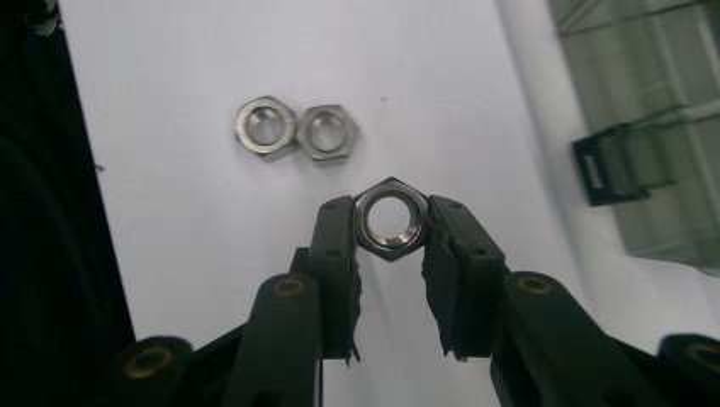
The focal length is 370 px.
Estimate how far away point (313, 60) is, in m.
0.148
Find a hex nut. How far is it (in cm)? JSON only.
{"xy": [391, 248], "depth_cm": 10.5}
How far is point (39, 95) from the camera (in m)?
0.213
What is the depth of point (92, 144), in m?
0.143
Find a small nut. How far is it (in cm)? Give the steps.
Pixel: (331, 114)
Edges: (298, 133), (357, 133)
Size in pixels = 357 - 298 = 59 px
Real size ~ 2.2 cm
Distance = focal length * real size / size in pixels = 370 * 2.2 / 59 = 13.8 cm
